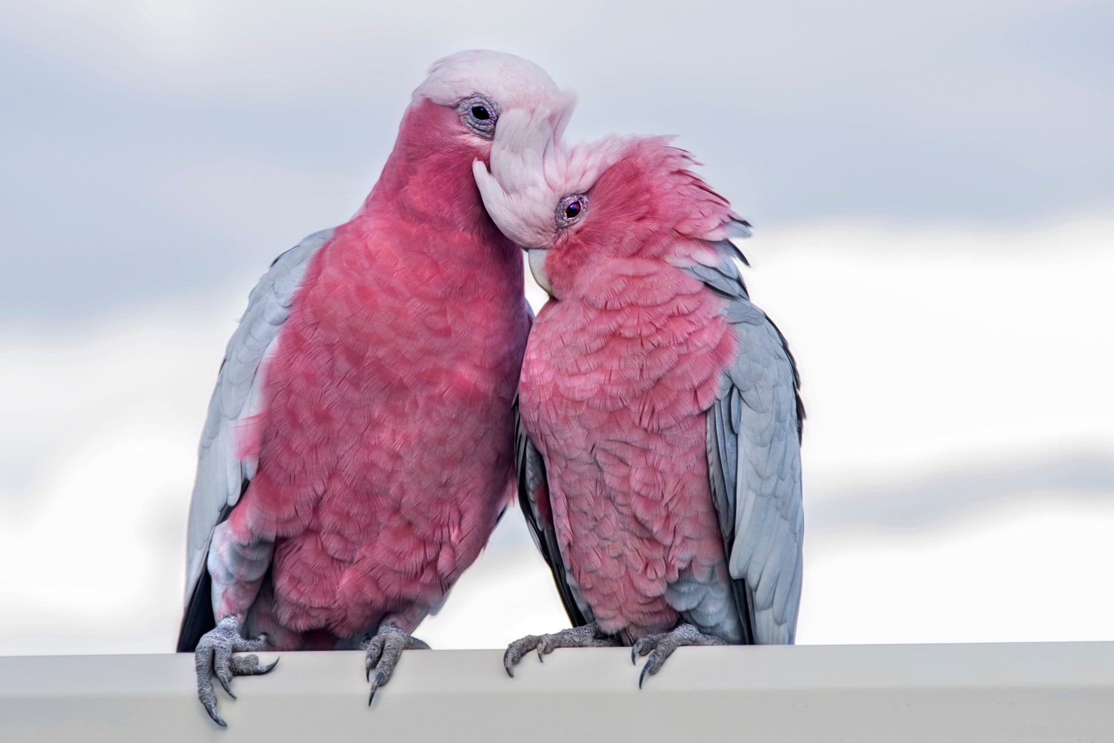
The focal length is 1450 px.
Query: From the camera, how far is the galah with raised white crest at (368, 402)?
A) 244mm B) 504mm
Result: B)
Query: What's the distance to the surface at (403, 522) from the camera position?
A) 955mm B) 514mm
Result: B)
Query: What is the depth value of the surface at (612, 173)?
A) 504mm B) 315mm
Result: A)
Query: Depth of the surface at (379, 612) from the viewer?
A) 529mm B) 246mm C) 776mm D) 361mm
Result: A)
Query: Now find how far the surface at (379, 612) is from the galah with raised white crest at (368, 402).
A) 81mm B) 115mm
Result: A)
